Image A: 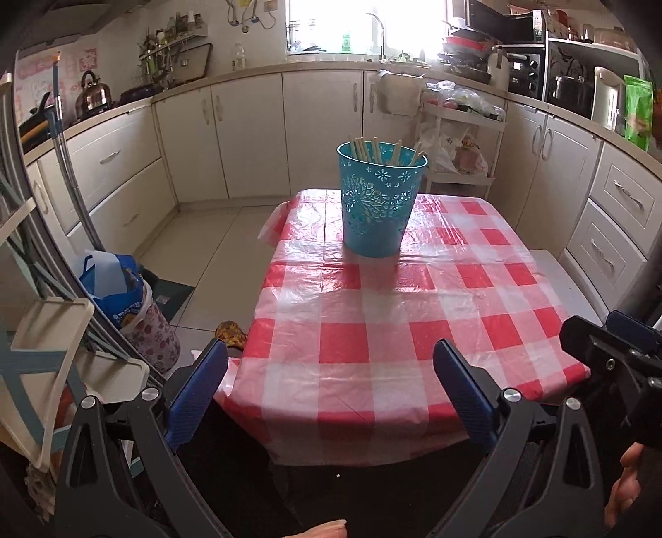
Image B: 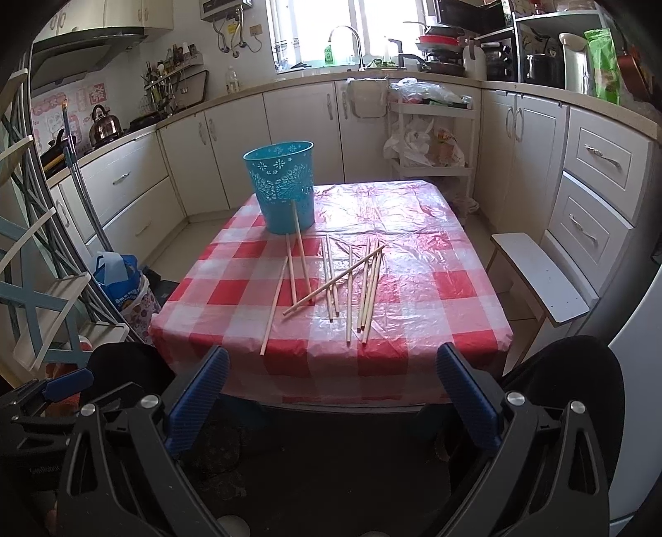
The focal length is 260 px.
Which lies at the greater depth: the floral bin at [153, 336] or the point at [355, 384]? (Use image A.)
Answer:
the floral bin at [153, 336]
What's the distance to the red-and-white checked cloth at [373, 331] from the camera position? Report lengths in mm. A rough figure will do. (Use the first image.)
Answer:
approximately 297mm
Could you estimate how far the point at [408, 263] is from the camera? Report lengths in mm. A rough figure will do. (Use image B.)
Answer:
approximately 375mm
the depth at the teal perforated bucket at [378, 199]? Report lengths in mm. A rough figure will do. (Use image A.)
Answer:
approximately 327mm
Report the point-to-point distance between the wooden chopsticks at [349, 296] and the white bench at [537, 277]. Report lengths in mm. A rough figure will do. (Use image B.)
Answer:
approximately 576mm
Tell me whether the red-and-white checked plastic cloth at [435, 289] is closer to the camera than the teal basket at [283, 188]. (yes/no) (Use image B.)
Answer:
yes
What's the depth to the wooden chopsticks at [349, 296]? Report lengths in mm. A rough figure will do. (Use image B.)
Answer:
approximately 332mm
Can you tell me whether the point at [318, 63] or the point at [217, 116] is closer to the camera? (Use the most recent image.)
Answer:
the point at [217, 116]
